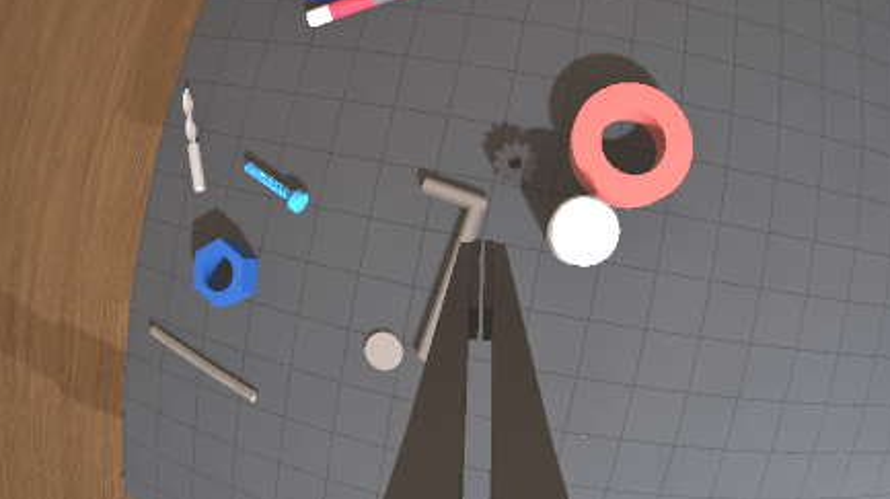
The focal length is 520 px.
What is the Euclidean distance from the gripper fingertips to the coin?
14.3 centimeters.
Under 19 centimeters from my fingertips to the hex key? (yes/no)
Yes.
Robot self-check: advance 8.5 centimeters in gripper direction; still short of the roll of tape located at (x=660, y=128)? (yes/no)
Yes.
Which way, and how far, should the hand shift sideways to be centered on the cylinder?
Right by 4.1 centimeters.
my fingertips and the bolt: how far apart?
16.8 centimeters.
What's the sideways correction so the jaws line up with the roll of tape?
Right by 8.4 centimeters.
